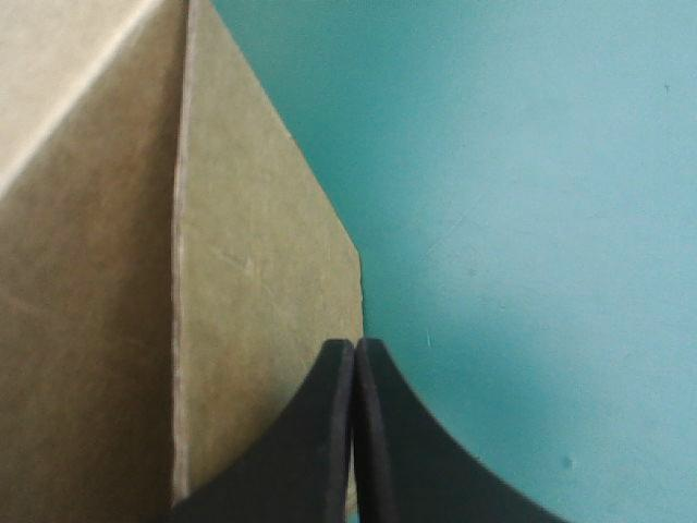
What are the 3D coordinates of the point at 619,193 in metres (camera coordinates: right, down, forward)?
(0.120, -0.019, 0.239)

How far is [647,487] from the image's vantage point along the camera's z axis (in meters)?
0.218

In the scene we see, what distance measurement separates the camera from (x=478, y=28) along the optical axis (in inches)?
10.49

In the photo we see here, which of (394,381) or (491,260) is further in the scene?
(491,260)

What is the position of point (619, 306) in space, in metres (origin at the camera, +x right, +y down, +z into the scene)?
(0.116, 0.030, 0.232)

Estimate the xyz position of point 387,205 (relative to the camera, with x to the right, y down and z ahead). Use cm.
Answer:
(2.0, -1.5, 26.6)

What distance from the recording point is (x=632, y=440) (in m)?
0.223

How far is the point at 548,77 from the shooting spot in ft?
0.832

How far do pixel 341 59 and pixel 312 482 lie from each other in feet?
0.817

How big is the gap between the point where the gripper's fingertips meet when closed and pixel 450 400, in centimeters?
13.4

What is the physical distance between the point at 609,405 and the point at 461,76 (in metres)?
0.163

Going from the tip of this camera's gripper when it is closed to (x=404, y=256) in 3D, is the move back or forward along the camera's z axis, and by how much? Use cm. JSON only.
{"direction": "forward", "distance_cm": 13.7}

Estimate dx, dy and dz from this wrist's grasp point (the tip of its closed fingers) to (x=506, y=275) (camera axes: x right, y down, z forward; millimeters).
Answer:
(71, -14, 124)

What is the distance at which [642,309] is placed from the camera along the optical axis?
230 mm

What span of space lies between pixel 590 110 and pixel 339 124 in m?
0.119

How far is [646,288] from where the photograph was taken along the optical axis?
0.231 metres

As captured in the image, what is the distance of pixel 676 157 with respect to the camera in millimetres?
235

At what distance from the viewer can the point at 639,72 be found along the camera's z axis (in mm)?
243

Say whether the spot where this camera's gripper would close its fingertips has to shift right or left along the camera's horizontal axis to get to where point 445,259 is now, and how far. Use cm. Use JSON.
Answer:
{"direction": "right", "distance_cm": 4.5}

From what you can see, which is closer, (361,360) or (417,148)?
(361,360)

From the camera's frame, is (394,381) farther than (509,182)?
No

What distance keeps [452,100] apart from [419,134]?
23 mm

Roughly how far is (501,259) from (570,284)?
0.031 meters

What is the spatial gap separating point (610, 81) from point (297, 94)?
0.151 metres

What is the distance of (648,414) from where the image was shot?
8.78 inches
